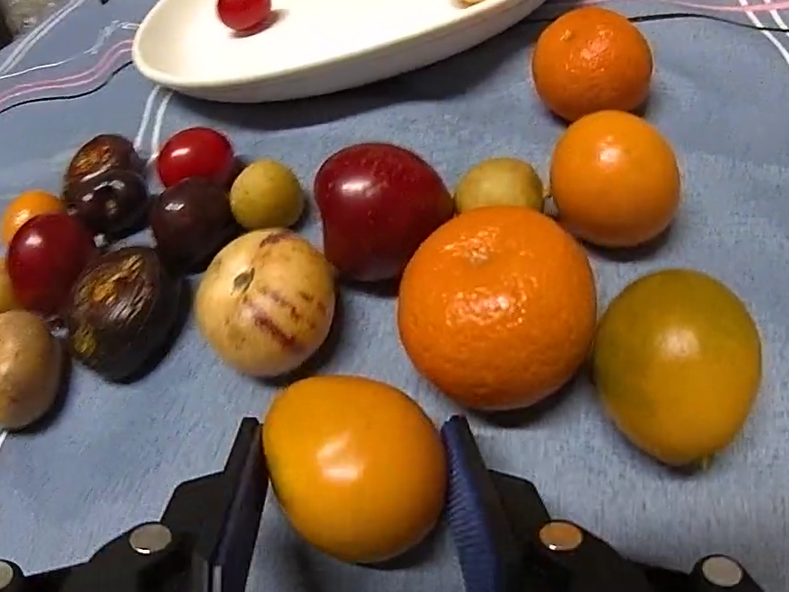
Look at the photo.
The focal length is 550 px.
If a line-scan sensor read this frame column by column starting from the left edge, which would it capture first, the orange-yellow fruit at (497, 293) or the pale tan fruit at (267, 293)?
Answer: the pale tan fruit
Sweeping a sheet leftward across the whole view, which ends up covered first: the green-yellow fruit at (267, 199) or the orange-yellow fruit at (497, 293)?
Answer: the orange-yellow fruit
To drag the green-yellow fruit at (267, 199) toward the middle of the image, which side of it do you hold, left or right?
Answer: right
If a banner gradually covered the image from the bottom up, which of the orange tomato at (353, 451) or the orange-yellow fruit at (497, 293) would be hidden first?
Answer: the orange tomato
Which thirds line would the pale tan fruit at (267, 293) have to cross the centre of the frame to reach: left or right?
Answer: right
